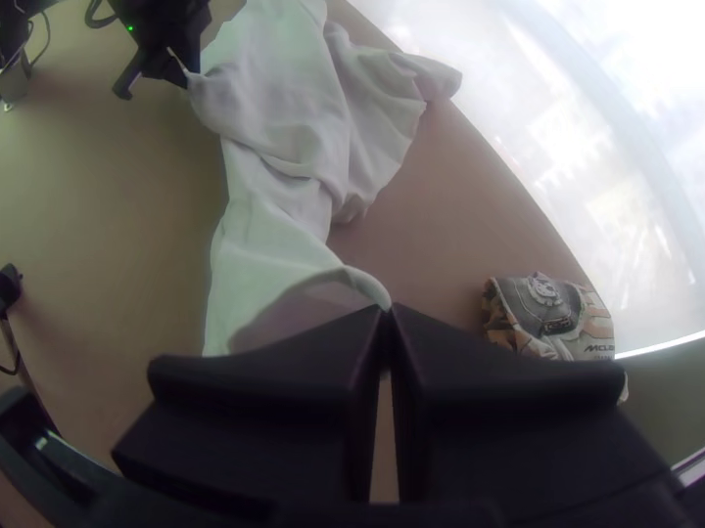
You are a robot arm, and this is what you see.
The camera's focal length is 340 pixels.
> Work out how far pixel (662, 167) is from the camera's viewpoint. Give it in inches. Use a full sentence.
From where the picture was taken, pixel (662, 167) is about 17.1 inches away.
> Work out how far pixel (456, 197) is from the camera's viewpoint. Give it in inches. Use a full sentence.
From where the picture was taken, pixel (456, 197) is about 18.5 inches away.
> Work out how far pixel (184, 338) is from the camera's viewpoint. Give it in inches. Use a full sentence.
From where the picture was taken, pixel (184, 338) is about 11.9 inches away.
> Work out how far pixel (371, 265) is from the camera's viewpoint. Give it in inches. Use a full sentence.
From where the picture was taken, pixel (371, 265) is about 15.4 inches away.
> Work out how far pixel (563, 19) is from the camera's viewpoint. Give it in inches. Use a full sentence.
From where the picture was taken, pixel (563, 19) is about 16.9 inches away.
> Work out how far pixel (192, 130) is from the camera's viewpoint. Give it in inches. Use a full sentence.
From where the picture was taken, pixel (192, 130) is about 14.5 inches away.
